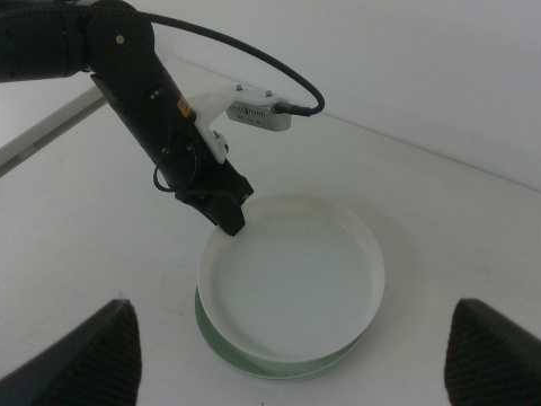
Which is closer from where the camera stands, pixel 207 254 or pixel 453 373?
pixel 453 373

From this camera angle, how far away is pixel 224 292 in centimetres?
54.7

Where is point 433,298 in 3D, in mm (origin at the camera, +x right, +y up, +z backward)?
(167, -98, -528)

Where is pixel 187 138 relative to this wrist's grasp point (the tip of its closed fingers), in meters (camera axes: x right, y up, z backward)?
(-0.075, 0.088, -0.310)

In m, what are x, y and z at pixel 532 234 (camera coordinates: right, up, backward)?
(0.291, -0.034, -0.574)

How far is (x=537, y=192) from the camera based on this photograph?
617 mm

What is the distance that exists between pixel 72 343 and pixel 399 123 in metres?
0.640

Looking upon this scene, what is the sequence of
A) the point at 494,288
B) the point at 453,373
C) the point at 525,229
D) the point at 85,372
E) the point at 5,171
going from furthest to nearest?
the point at 5,171 → the point at 525,229 → the point at 494,288 → the point at 453,373 → the point at 85,372

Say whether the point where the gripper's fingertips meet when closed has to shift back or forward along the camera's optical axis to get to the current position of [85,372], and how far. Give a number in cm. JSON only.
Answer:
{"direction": "back", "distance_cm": 3.2}

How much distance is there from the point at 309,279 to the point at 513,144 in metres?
0.285

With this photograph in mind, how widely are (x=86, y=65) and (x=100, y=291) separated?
295 mm

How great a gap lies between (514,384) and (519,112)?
0.546m

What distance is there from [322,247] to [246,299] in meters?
0.107

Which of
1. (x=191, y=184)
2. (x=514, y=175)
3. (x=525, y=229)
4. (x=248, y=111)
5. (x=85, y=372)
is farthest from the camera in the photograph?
(x=514, y=175)

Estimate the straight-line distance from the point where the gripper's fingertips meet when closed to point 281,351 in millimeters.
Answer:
393

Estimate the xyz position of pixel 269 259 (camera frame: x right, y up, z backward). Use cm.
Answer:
(-0.1, -6.4, -57.5)

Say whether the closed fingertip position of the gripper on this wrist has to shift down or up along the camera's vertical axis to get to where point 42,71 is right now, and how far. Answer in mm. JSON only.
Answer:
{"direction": "up", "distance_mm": 121}

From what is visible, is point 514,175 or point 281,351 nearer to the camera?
point 281,351

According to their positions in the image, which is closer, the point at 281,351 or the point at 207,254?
the point at 281,351

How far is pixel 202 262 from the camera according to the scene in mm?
544

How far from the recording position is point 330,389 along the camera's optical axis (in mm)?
470

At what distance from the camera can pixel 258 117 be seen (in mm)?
493

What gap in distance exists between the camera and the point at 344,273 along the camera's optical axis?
553 millimetres

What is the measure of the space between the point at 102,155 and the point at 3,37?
43.5 cm

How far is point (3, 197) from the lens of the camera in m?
0.700

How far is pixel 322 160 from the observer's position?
27.39 inches

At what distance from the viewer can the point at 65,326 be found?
1.790ft
